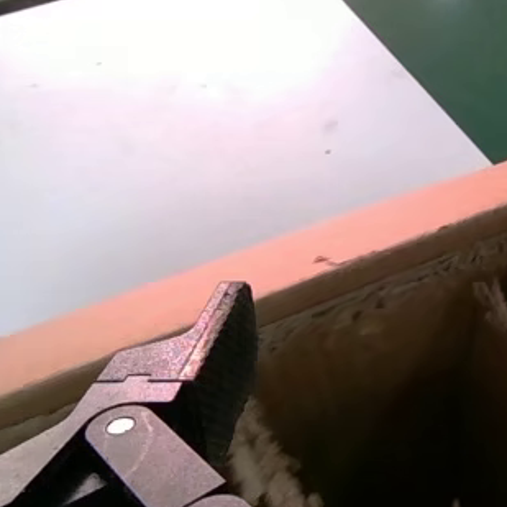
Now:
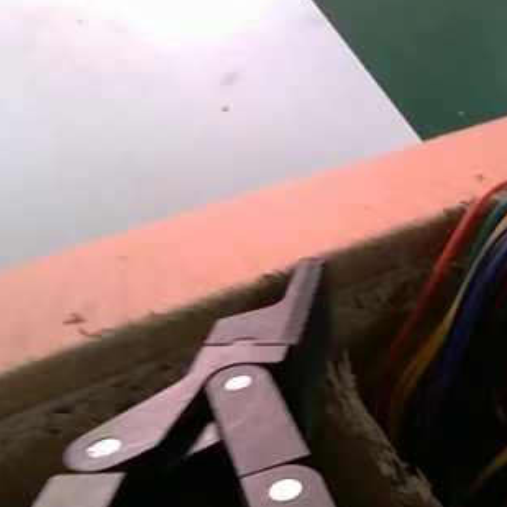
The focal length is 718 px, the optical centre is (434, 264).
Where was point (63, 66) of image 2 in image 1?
[191, 124]
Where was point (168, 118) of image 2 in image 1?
[281, 162]
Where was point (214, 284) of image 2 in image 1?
[404, 239]
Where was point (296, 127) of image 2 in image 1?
[389, 164]
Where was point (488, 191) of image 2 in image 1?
out of view
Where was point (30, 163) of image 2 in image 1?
[171, 204]
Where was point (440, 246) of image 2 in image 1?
out of view
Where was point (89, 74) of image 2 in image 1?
[213, 129]
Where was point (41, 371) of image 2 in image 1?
[303, 294]
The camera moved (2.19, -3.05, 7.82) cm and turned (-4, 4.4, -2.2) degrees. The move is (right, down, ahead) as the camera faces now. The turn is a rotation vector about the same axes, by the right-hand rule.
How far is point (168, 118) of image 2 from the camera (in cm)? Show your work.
Match in image 1: (281, 162)
Lens distortion: small
Without the rotation = (281, 162) rotated by (4, -4.4, 2.2) degrees = (225, 101)
Parallax in x = 225 - 168 = 57 px
Pixels from centre = 225 - 434 = -209 px
Depth = (focal length × move right - pixels from centre × move ahead) / parallax = (718 × 2.19 - (-209) × 7.82) / 57 = (1572.42 - (-1634.38)) / 57 = 3206.8 / 57 = 56.3 cm
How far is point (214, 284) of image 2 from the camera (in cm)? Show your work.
Match in image 1: (404, 239)
Lens distortion: small
Without the rotation = (404, 239) rotated by (4, -4.4, 2.2) degrees = (350, 186)
Parallax in x = 350 - 214 = 136 px
Pixels from centre = 350 - 434 = -84 px
Depth = (focal length × move right - pixels from centre × move ahead) / parallax = (718 × 2.19 - (-84) × 7.82) / 136 = (1572.42 - (-656.88)) / 136 = 2229.3 / 136 = 16.4 cm
